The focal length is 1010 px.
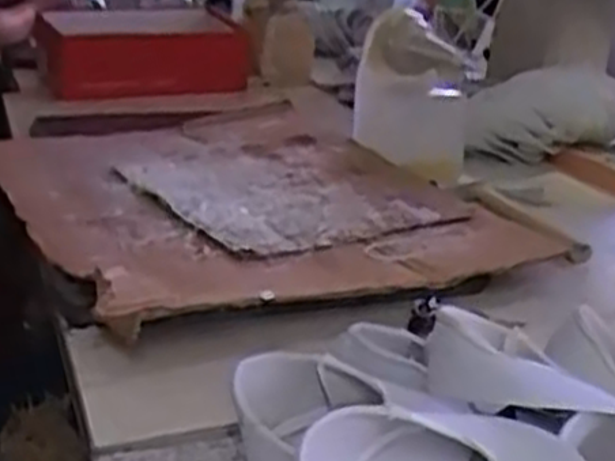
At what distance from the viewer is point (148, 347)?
82.8 cm

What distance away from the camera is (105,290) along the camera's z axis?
842mm

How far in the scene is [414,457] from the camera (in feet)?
1.799

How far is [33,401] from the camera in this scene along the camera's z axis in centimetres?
207.5

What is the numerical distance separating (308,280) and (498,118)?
676 mm

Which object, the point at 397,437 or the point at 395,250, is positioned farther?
the point at 395,250

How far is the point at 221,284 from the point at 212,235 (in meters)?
0.124

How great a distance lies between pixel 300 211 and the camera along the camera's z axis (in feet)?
3.418

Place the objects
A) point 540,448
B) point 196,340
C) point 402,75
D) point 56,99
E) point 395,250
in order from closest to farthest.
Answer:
point 540,448 < point 196,340 < point 395,250 < point 402,75 < point 56,99

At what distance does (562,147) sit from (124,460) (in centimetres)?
97.9

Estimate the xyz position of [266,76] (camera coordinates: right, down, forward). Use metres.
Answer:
(-0.076, -0.287, 1.906)

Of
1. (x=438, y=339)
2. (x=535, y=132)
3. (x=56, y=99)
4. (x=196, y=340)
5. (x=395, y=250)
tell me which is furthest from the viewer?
(x=56, y=99)

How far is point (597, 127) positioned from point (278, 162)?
52.8cm

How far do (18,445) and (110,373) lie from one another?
4.169ft

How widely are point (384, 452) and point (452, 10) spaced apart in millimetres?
1285

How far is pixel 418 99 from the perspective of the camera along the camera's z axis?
128.0 centimetres

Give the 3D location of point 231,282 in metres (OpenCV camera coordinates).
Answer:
(-0.062, 0.043, 0.862)

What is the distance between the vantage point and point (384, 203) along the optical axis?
3.512 feet

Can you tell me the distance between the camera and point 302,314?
879mm

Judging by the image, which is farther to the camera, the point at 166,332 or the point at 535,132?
the point at 535,132

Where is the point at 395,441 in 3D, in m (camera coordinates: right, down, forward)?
(0.048, 0.115, 0.553)

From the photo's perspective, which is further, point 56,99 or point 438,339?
point 56,99

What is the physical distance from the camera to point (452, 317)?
636 millimetres
